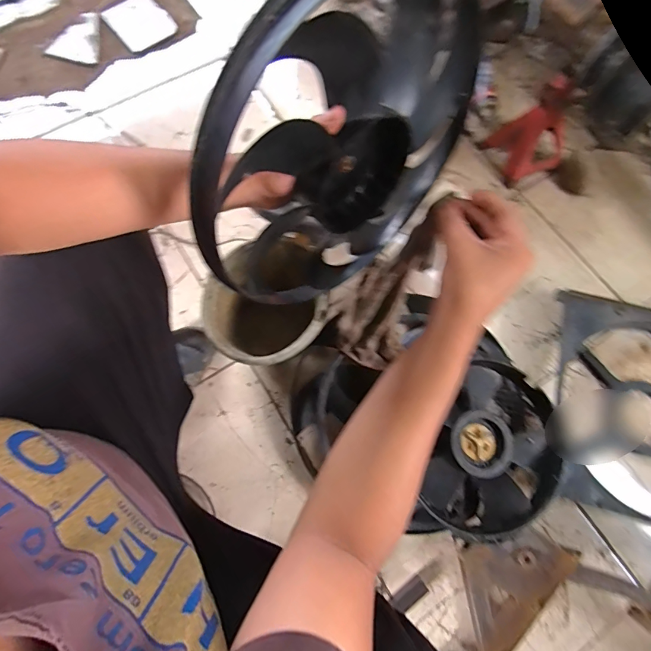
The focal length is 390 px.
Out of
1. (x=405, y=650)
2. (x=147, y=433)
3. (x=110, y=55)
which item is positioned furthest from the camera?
(x=110, y=55)

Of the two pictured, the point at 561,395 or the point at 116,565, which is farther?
the point at 561,395

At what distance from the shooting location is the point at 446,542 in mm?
731

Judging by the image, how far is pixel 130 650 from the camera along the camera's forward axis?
0.232 meters

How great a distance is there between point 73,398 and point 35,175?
264 millimetres

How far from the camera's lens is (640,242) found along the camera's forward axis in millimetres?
914

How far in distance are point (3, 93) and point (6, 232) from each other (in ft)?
3.476

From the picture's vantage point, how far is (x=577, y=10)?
0.662 m

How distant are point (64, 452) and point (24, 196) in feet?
0.687

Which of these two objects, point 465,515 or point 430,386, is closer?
point 430,386

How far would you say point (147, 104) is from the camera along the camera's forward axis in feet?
3.657

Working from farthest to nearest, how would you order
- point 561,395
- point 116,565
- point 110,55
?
point 110,55 → point 561,395 → point 116,565

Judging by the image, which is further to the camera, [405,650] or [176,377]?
[176,377]

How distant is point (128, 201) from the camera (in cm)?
37.4

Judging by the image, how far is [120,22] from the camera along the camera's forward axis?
3.583ft

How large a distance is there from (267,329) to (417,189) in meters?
0.546

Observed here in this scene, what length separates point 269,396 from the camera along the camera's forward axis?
2.695ft

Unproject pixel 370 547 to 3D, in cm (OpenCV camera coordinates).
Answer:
(4.0, 19.6, 33.9)

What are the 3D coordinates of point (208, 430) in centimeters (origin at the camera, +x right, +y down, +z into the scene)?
(-23.8, 21.3, 79.4)

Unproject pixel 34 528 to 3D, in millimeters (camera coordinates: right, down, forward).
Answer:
(-173, 121, 235)

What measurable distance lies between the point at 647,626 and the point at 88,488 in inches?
35.81

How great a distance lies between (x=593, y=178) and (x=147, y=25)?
4.140ft

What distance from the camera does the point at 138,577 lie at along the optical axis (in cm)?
28.3
